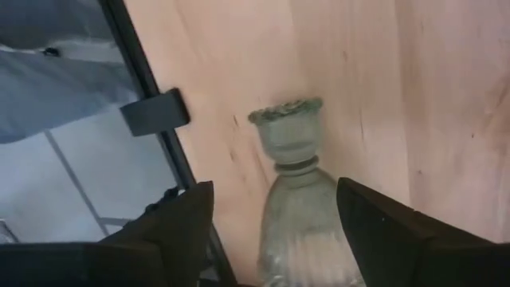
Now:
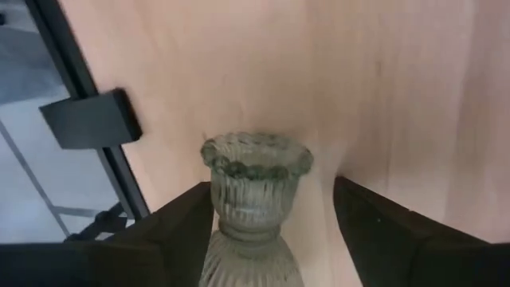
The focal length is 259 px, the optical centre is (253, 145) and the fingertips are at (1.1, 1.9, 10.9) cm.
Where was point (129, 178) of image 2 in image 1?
[180, 155]
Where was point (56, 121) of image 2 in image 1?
[131, 116]
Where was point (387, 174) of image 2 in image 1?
[362, 129]
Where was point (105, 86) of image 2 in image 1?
[165, 88]
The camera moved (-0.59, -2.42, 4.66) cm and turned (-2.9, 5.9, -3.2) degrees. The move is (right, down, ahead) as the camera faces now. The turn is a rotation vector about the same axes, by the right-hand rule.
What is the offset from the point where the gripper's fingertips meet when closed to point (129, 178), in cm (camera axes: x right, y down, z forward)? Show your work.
Match in image 1: (180, 155)
Lens distortion: small
With the camera's turn undone = (180, 155) rotated by (2.9, -5.9, 3.2) degrees = (150, 137)
Disparity in y = 137 - 178 = -41 px
Pixels from centre = 137 - 145 = -8 px
Depth = (focal length * move down - pixels from centre * move ahead) / disparity = (259 * (-2.42) - (-8) * 4.66) / (-41) = (-626.78 - (-37.28)) / (-41) = -589.5 / (-41) = 14.4 cm
Right of the camera = (x - centre x) * depth / focal length = (129 - 253) * 14.4 / 259 = -6.9 cm
Down from the camera = (y - centre y) * depth / focal length = (178 - 145) * 14.4 / 259 = 1.8 cm
Offset = (right, down, depth) - fingertips = (-6.9, 1.8, 14.4) - (1.1, 1.9, 10.9) = (-8.0, -0.1, 3.5) cm
Between the fingers? no
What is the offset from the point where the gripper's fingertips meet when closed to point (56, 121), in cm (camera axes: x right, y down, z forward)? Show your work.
Match in image 1: (131, 116)
Lens distortion: small
With the camera's turn undone = (131, 116) rotated by (2.9, -5.9, 3.2) degrees = (98, 93)
Disparity in x = 98 - 56 = 42 px
Pixels from centre = 98 - 253 = -155 px
Depth = (focal length * move right - pixels from centre * move ahead) / disparity = (259 * (-0.59) - (-155) * 4.66) / 42 = (-152.81 - (-722.3)) / 42 = 569.49 / 42 = 13.6 cm
Right of the camera = (x - centre x) * depth / focal length = (56 - 253) * 13.6 / 259 = -10.3 cm
Down from the camera = (y - centre y) * depth / focal length = (121 - 145) * 13.6 / 259 = -1.3 cm
Offset = (right, down, depth) - fingertips = (-10.3, -1.3, 13.6) - (1.1, 1.9, 10.9) = (-11.4, -3.2, 2.7) cm
Between the fingers? no
